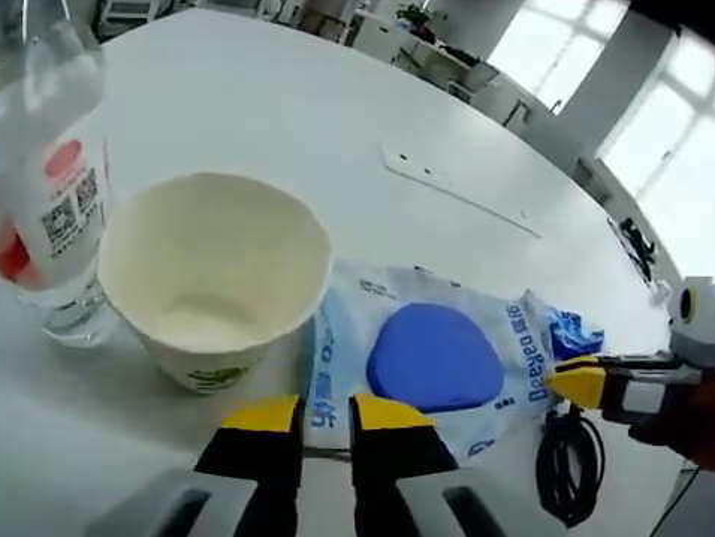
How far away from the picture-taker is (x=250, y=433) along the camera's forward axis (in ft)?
0.261

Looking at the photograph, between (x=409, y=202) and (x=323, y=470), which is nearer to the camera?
(x=323, y=470)

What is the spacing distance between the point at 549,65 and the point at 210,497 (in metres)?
4.057

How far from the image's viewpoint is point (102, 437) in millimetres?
91

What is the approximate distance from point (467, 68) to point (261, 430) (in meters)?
3.401

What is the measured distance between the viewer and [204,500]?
1.95 inches

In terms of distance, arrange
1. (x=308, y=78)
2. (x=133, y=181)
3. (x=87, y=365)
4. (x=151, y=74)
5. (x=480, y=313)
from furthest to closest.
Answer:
(x=308, y=78) → (x=151, y=74) → (x=480, y=313) → (x=133, y=181) → (x=87, y=365)

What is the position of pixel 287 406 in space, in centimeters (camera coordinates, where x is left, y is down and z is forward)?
(2.2, 4.6, 9.6)

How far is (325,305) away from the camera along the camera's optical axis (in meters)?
0.167

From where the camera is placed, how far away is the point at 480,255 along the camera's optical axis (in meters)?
0.311

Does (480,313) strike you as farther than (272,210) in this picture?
Yes

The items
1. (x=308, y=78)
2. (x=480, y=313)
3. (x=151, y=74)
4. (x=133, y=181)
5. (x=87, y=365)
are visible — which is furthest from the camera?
(x=308, y=78)

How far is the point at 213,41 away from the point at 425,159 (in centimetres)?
41.5

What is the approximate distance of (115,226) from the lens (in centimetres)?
7.4

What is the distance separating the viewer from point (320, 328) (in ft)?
0.510

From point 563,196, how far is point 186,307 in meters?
0.912

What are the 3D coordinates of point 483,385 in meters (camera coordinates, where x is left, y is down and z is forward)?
(-0.087, 0.079, 0.193)

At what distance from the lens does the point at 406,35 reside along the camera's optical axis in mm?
2354

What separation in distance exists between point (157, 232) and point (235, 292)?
0.053 meters

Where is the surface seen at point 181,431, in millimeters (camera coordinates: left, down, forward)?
(77, 75, 113)

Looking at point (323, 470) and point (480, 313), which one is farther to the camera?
point (480, 313)

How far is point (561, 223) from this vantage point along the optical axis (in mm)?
554

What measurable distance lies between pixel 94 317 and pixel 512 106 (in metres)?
3.720
